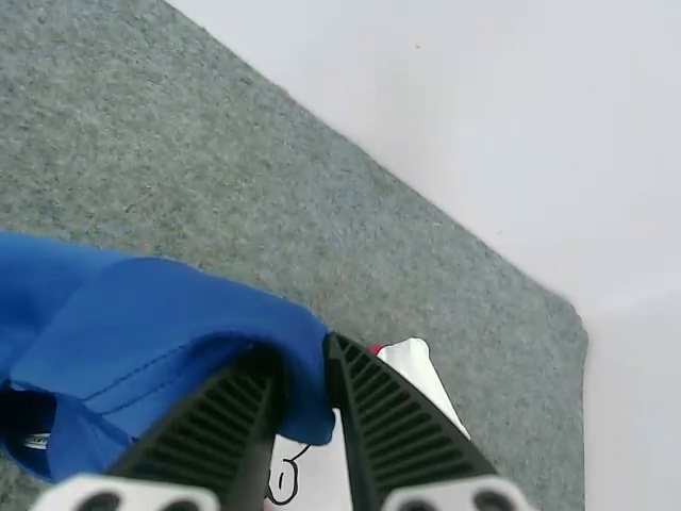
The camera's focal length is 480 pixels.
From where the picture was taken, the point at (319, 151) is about 0.51 metres away.
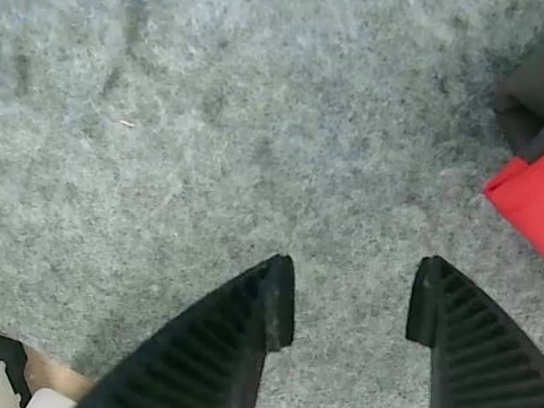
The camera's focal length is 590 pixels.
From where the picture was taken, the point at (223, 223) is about 0.20 metres away.
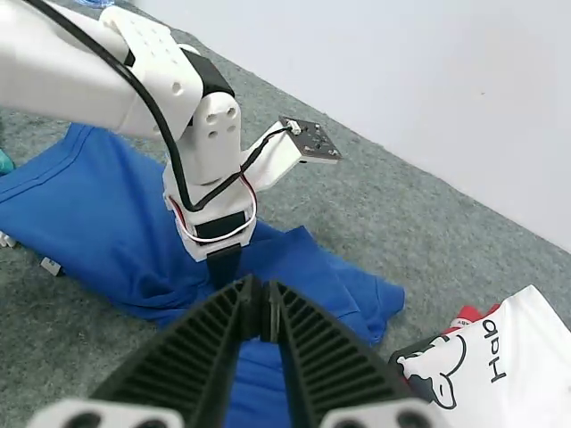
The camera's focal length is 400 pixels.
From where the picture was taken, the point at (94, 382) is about 0.26 metres away.
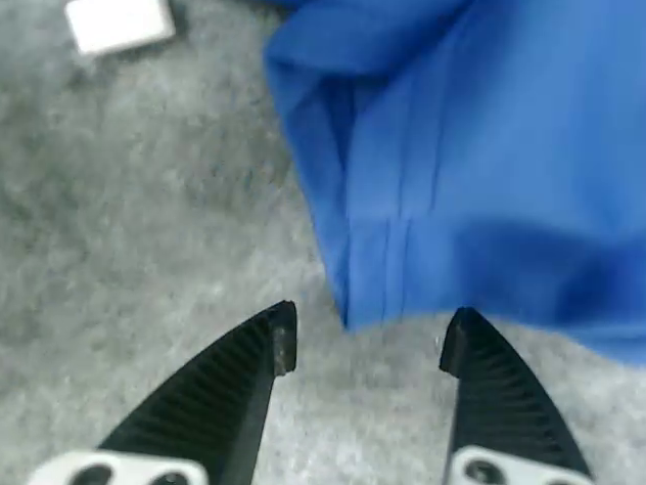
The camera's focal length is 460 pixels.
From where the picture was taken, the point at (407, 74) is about 0.11 metres away.
